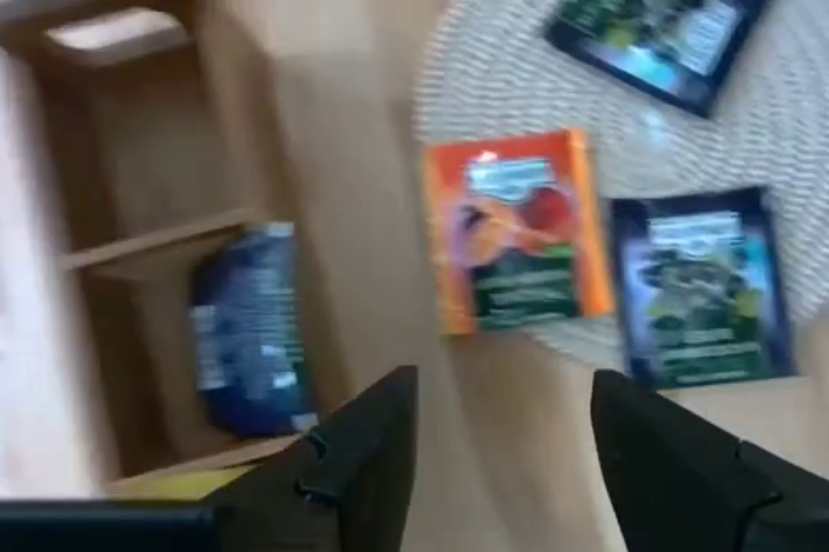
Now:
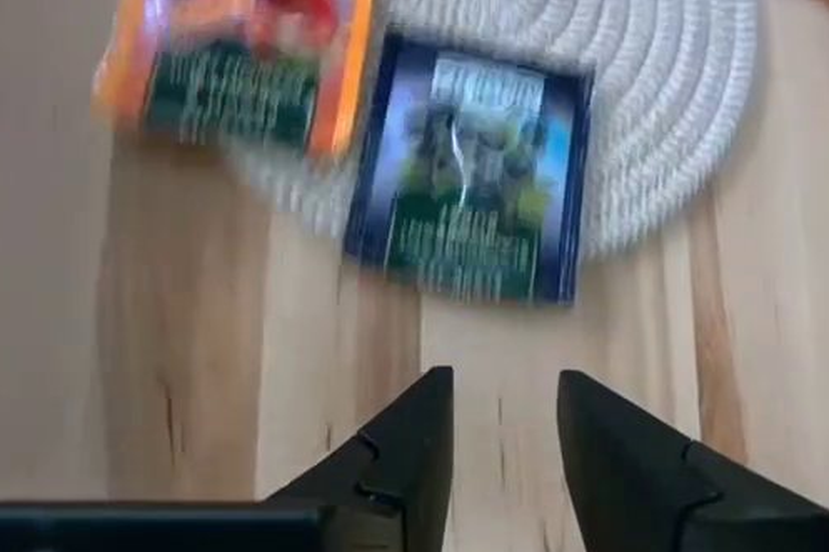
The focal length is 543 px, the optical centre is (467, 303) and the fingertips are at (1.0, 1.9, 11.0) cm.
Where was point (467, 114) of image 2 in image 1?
[684, 258]
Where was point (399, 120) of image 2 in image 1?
[635, 277]
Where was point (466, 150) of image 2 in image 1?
[691, 286]
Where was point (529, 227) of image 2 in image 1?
[752, 329]
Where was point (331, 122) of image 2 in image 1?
[591, 294]
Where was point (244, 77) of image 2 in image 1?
[524, 282]
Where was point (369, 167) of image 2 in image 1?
[626, 318]
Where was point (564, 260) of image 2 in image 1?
[785, 344]
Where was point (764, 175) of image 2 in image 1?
out of view
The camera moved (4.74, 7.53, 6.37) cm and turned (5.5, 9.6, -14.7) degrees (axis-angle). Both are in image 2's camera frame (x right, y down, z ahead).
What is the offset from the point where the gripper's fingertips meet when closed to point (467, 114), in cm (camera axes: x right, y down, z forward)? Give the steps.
In image 1: (684, 258)
Lens distortion: small
With the camera's turn undone = (684, 258) rotated by (-5.5, -9.6, 14.7) degrees = (583, 353)
Shift in y = 353 - 114 = 239 px
Pixels from centre = 353 - 303 = 50 px
Depth = (focal length · move down - pixels from centre · move ahead) / shift = (543 · 7.53 - 50 · 6.37) / 239 = (4088.79 - 318.5) / 239 = 3770.29 / 239 = 15.8 cm
Right of the camera = (x - centre x) · depth / focal length = (467 - 467) · 15.8 / 543 = 0.0 cm
Down from the camera = (y - centre y) · depth / focal length = (114 - 303) · 15.8 / 543 = -5.5 cm
Offset = (right, down, depth) - fingertips = (0.0, -5.5, 15.8) - (1.0, 1.9, 11.0) = (-1.0, -7.4, 4.8) cm
Between the fingers? no
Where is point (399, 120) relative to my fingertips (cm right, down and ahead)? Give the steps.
In image 1: (635, 277)
Lens distortion: small
With the camera's turn undone = (635, 277) rotated by (-5.5, -9.6, 14.7) degrees = (535, 359)
Shift in y = 359 - 120 = 239 px
Pixels from centre = 359 - 303 = 56 px
Depth = (focal length · move down - pixels from centre · move ahead) / shift = (543 · 7.53 - 56 · 6.37) / 239 = (4088.79 - 356.72) / 239 = 3732.07 / 239 = 15.6 cm
Right of the camera = (x - centre x) · depth / focal length = (399 - 467) · 15.6 / 543 = -2.0 cm
Down from the camera = (y - centre y) · depth / focal length = (120 - 303) · 15.6 / 543 = -5.3 cm
Offset = (right, down, depth) - fingertips = (-2.0, -5.3, 15.6) - (1.0, 1.9, 11.0) = (-3.0, -7.2, 4.6) cm
Between the fingers? no
